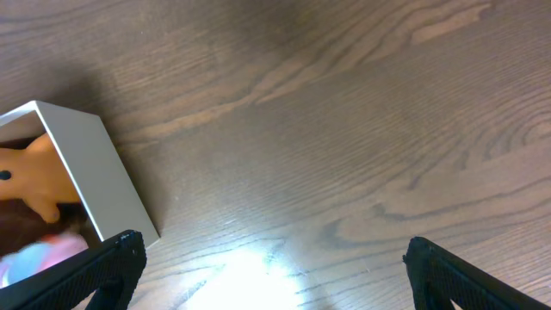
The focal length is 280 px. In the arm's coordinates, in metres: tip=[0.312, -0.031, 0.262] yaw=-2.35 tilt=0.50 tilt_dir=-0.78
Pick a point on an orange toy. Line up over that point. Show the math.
Orange toy: pixel (35, 180)
Spot straight below the gripper: (274, 194)
Gap right in the image ≈ -0.262 m
Gap up in the image ≈ 0.019 m
Image right, in the arm's axes = (cos(yaw), sin(yaw)) = (cos(-2.35), sin(-2.35)) = (-0.703, -0.711)
Image up, in the arm's axes = (-sin(yaw), cos(yaw)) = (0.711, -0.703)
Move = gap right × image right + gap up × image up = -0.262 × (-0.703, -0.711) + 0.019 × (0.711, -0.703) = (0.198, 0.173) m
Target = tip + move = (0.312, -0.031) + (0.198, 0.173) = (0.510, 0.142) m
Distance to move = √(0.198² + 0.173²) = 0.263 m
Lined up already (within 0.02 m)? 0.263 ≥ 0.02, so no
